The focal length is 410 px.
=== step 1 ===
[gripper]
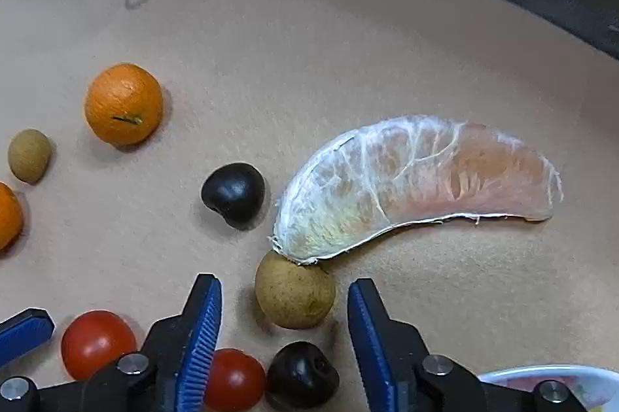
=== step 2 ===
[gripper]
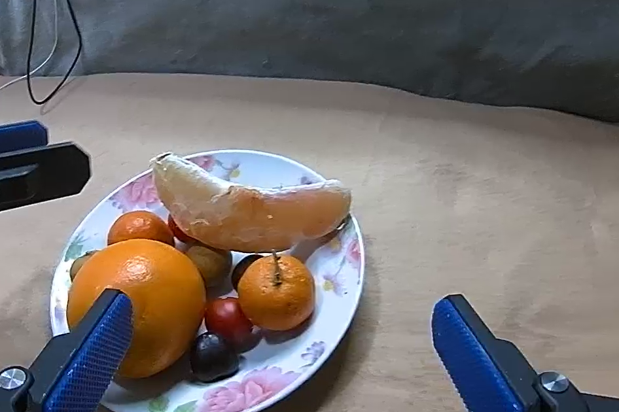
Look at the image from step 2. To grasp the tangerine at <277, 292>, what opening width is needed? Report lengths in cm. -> 3.7
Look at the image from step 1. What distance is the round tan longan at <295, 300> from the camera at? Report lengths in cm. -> 12.6
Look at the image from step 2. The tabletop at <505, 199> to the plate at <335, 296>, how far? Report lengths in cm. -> 14.7
